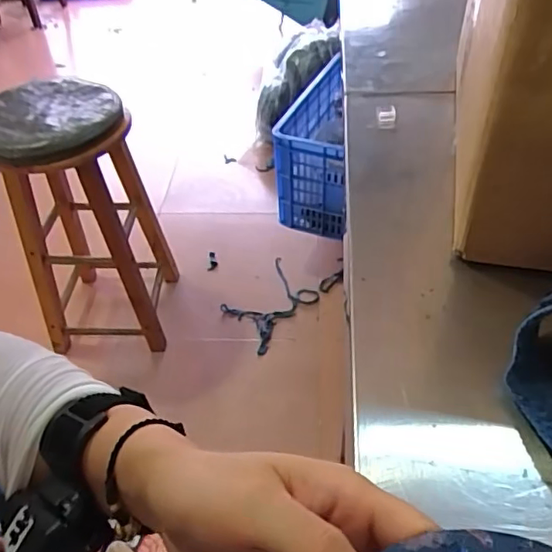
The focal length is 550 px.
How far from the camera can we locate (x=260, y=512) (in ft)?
0.62

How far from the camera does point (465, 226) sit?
1.248ft

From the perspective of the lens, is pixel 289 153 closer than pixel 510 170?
No

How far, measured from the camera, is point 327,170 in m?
1.34

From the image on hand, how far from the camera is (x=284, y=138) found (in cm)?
131.4

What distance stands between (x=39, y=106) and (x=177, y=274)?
2.037 feet

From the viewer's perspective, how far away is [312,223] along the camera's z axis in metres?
1.46

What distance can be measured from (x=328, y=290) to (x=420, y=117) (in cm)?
101.2

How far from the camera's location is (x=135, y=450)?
0.25 metres

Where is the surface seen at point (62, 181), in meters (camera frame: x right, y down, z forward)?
(-0.526, -0.233, 1.368)

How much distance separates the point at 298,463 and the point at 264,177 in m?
1.88

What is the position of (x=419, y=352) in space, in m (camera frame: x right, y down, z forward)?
(0.090, 0.048, 0.345)

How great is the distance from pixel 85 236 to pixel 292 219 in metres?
0.55

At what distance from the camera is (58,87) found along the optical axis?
3.818 feet

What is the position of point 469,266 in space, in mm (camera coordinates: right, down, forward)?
(138, -7, 393)

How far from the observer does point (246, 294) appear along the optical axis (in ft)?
5.13

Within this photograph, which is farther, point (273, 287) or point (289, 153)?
point (273, 287)

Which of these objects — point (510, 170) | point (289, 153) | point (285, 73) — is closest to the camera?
point (510, 170)

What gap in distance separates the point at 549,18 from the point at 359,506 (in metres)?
0.25

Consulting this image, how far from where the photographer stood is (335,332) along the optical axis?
1448mm

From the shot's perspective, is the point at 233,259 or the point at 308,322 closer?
the point at 308,322

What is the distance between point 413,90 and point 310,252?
3.556 ft

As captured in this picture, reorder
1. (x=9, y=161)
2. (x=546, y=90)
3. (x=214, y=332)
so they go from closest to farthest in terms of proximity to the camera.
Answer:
(x=546, y=90)
(x=9, y=161)
(x=214, y=332)
